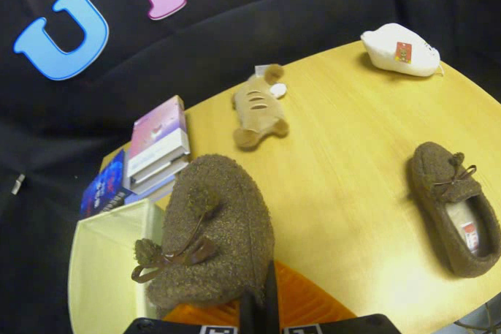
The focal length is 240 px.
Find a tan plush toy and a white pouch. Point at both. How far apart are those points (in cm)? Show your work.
Tan plush toy: at (258, 106), depth ≈ 49.6 cm
White pouch: at (399, 50), depth ≈ 38.6 cm
Offset across the image ≈ 32.6 cm
Depth offset = 49.6 - 38.6 = 11.0 cm
Distance = sqrt(offset across the image^2 + depth offset^2) = sqrt(32.6^2 + 11.0^2) = 34.4 cm
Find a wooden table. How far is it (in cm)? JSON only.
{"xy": [350, 172], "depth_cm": 38.9}
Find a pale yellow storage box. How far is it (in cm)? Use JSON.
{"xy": [105, 274], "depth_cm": 32.0}
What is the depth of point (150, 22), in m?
0.502
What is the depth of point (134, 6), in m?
0.443
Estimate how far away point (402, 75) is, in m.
0.474
